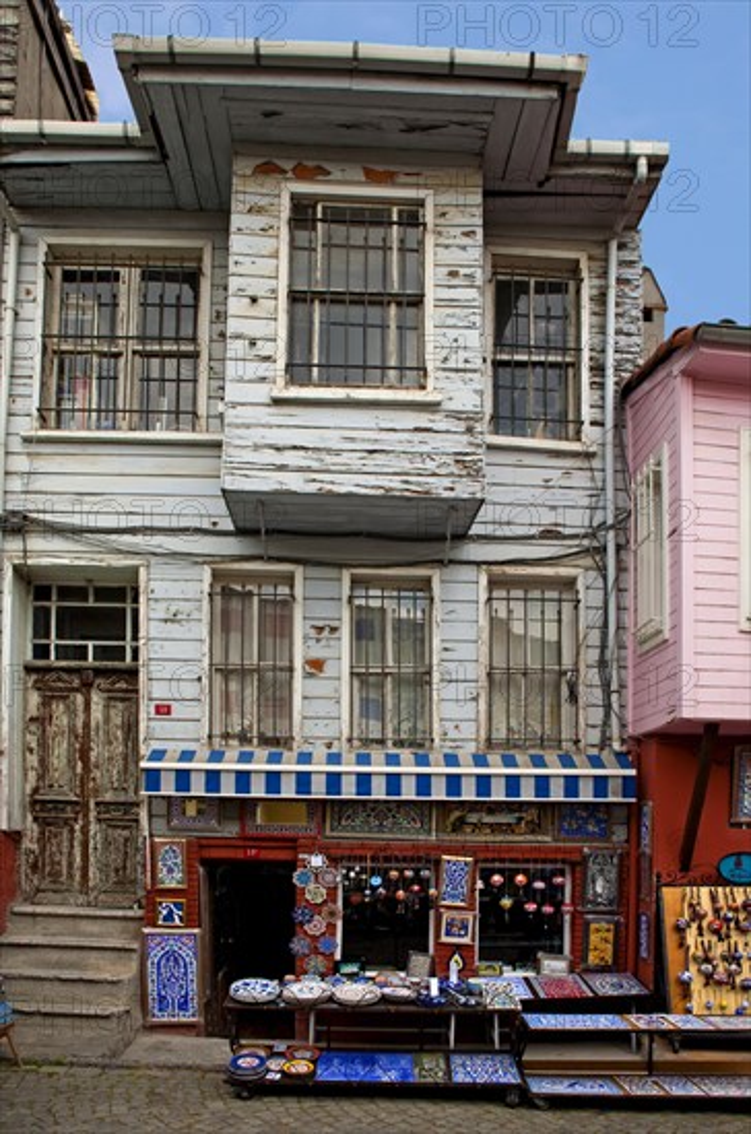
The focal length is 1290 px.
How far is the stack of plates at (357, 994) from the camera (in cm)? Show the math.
Opposite edges: (332, 993), (381, 996)
Physical span ≈ 40.3 cm
Span in the image = √((381 − 332)² + (996 − 993)²) = 49 px
Depth = focal length × physical span / span in the image = 1290 × 40.3 / 49 = 1061.0 cm
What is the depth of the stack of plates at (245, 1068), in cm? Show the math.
Opposite edges: (227, 1065), (267, 1065)
Physical span ≈ 30.0 cm
Span in the image = 267 − 227 = 40 px
Depth = focal length × physical span / span in the image = 1290 × 30.0 / 40 = 967.5 cm
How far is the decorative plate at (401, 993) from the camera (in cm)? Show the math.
Opposite edges: (381, 994), (417, 994)
Physical span ≈ 29.4 cm
Span in the image = 417 − 381 = 36 px
Depth = focal length × physical span / span in the image = 1290 × 29.4 / 36 = 1053.5 cm
